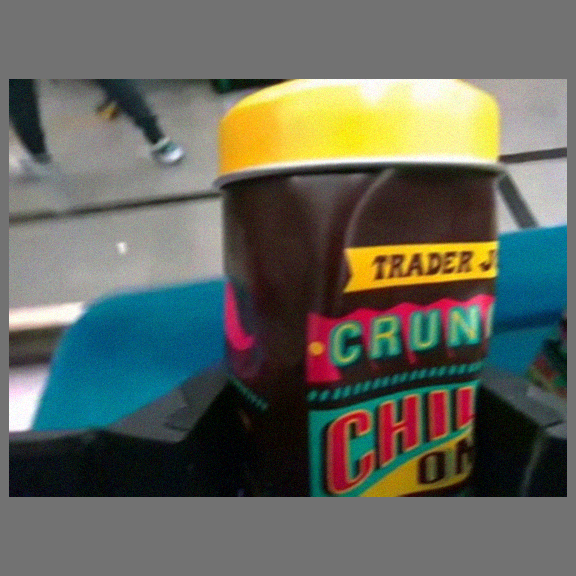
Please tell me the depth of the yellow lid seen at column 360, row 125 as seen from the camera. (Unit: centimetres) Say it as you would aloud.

six centimetres

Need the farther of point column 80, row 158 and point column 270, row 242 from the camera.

point column 80, row 158

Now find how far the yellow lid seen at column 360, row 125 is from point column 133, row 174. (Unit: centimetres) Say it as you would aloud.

two hundred sixteen centimetres

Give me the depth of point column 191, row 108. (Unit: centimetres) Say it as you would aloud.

two hundred thirty-seven centimetres

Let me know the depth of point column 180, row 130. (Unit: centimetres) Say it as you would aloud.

two hundred twenty centimetres

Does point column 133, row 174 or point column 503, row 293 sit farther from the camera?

point column 133, row 174

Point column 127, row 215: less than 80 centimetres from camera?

no

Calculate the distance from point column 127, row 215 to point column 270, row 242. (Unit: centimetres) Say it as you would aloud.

one hundred eighty-nine centimetres

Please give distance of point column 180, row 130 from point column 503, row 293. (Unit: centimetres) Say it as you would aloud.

two hundred thirty-four centimetres

